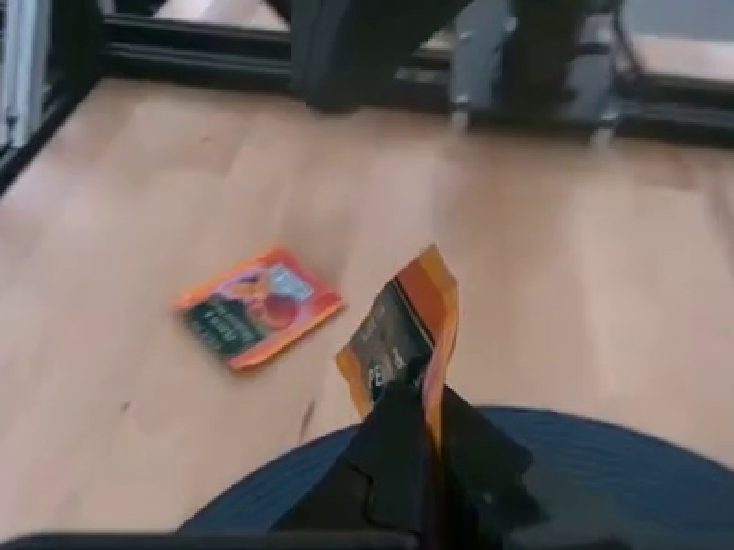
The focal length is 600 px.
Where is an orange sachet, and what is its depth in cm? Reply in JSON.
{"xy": [259, 307], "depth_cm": 32.8}
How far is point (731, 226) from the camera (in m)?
0.395
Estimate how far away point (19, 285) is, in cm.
34.0
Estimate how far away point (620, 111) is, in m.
0.440
